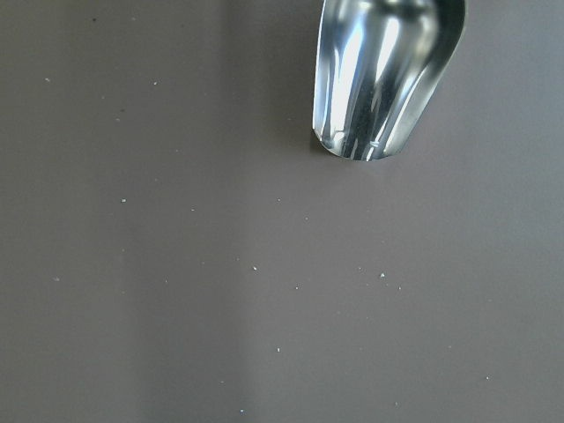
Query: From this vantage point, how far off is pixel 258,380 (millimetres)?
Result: 333 millimetres
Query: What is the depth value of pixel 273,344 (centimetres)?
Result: 33.1 centimetres
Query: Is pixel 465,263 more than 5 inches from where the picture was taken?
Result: yes
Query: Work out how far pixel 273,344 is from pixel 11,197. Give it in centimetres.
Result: 24.2 centimetres
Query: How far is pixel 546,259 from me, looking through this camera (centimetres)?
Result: 32.3 centimetres
